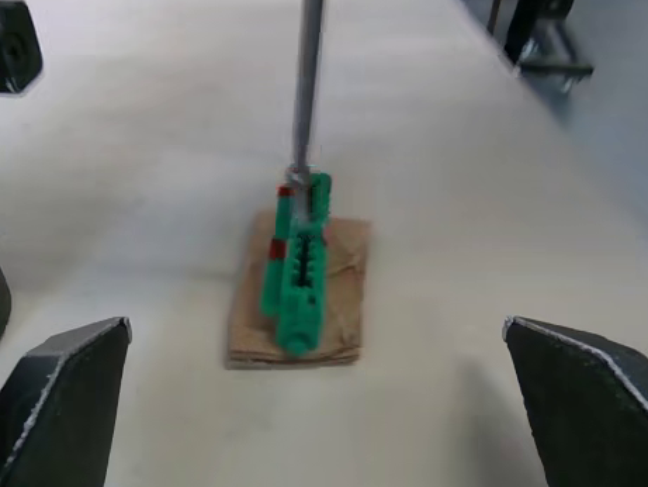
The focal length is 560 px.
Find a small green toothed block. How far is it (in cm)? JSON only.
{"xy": [293, 299], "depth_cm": 11.3}
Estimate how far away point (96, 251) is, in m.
0.132
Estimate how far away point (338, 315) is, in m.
0.115
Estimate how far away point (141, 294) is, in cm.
12.2
